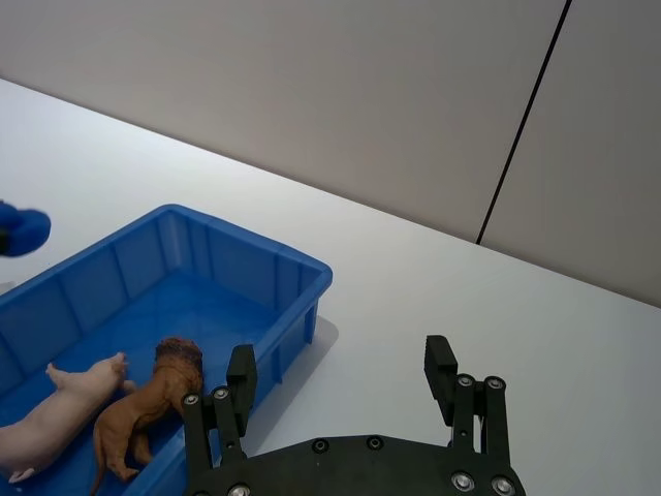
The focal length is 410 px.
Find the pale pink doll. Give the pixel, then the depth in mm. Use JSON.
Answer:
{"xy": [63, 398], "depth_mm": 251}

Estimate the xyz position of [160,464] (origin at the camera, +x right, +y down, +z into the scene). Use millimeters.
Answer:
(-81, 104, 194)

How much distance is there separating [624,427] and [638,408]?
0.027 m

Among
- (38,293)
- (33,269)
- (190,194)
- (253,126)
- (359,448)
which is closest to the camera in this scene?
(359,448)

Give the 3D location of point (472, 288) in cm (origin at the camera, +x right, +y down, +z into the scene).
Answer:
(15.0, 4.2, 42.4)

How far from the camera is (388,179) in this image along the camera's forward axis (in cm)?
51.3

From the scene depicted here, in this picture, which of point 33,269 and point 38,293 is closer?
point 38,293

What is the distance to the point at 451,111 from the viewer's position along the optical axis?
43.4 cm

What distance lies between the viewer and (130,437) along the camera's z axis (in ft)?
0.829

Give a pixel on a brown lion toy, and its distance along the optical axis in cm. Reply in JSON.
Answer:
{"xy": [145, 408], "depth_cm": 25.4}

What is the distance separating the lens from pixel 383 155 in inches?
19.72

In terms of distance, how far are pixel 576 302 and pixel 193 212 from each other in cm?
39.2

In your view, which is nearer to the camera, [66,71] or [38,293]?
[38,293]

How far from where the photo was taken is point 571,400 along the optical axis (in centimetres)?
32.4

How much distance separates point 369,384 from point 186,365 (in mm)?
139

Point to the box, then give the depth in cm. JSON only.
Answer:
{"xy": [248, 235], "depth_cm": 34.8}

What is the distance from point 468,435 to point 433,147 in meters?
0.386

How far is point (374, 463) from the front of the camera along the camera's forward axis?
0.346 feet

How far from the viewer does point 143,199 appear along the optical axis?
19.98 inches

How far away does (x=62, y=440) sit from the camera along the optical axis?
0.786 feet
